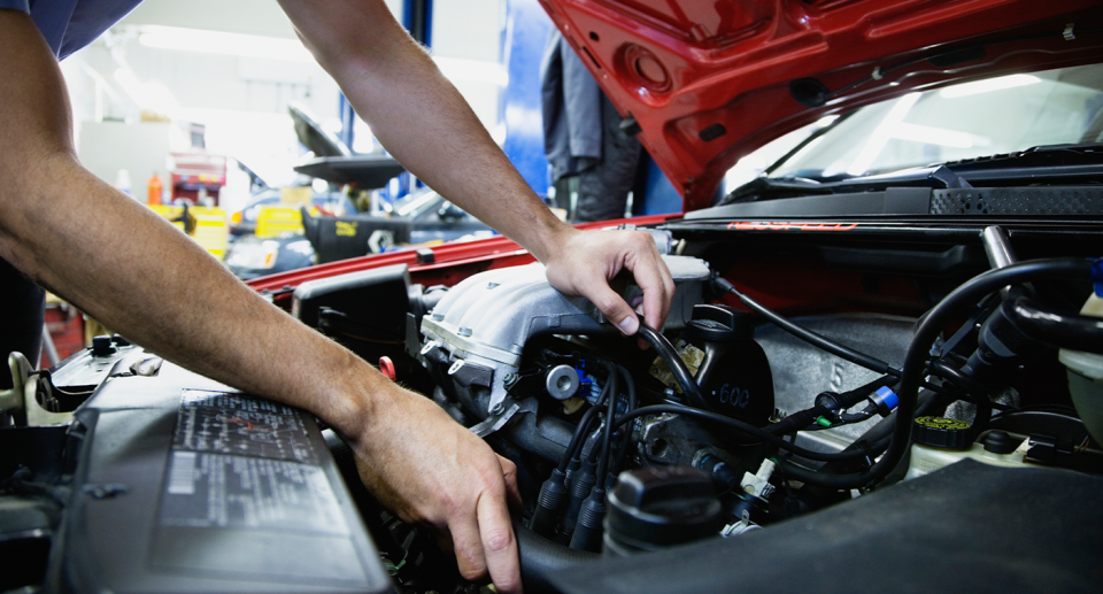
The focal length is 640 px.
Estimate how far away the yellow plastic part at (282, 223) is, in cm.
469.1
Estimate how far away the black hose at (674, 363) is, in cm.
84.9
